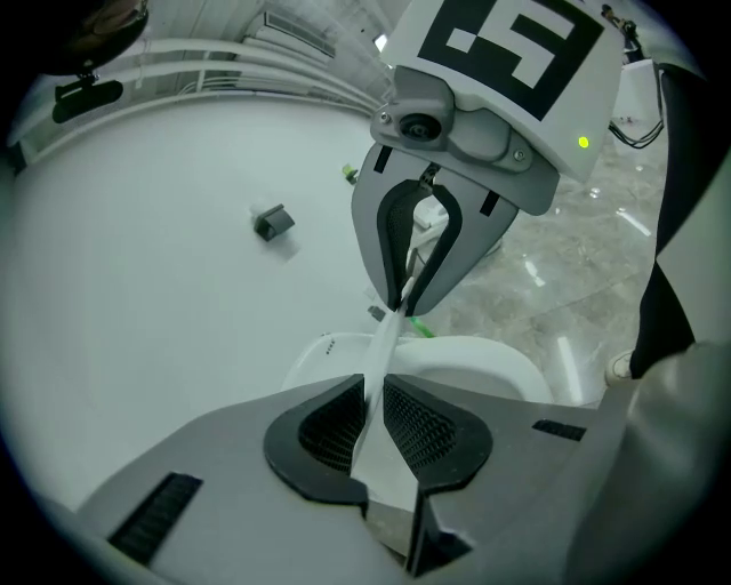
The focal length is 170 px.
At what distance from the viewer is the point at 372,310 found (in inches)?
35.71

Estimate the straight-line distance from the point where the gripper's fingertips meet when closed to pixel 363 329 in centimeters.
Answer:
94.2

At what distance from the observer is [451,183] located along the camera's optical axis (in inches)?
3.04

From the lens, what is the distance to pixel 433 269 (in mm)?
104

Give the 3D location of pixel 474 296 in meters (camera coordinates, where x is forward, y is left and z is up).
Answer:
(0.927, -0.621, -0.032)

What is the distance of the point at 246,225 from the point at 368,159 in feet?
3.014

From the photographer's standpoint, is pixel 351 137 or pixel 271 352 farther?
pixel 351 137

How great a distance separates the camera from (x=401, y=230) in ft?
0.423

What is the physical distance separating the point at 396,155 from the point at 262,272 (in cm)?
82.6

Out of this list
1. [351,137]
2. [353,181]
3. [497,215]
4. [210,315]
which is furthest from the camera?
[351,137]

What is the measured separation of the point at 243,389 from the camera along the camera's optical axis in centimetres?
51.9

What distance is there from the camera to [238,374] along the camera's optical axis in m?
0.527

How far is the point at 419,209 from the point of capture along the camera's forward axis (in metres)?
1.079

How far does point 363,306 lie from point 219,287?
0.785 meters

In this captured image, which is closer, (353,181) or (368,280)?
(368,280)

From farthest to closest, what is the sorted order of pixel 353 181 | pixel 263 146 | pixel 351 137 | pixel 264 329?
pixel 351 137
pixel 353 181
pixel 263 146
pixel 264 329

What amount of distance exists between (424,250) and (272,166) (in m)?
1.207

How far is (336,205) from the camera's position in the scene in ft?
4.140

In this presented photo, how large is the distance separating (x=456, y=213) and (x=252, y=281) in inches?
32.55

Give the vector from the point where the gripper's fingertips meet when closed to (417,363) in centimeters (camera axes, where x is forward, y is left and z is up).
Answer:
(29.2, -11.2, -12.7)

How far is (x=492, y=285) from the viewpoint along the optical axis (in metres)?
0.875

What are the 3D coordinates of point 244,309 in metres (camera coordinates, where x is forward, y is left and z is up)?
(0.629, 0.517, -0.075)

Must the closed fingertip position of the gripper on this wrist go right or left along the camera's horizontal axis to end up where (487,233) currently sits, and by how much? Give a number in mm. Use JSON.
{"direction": "right", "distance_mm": 54}

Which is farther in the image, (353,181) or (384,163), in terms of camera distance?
(353,181)

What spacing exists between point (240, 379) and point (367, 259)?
2.377 feet

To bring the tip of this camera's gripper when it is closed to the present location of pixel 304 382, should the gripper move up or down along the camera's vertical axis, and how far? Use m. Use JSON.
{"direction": "down", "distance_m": 0.193}

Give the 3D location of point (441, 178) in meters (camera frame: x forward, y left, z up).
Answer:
(0.079, -0.039, 0.060)
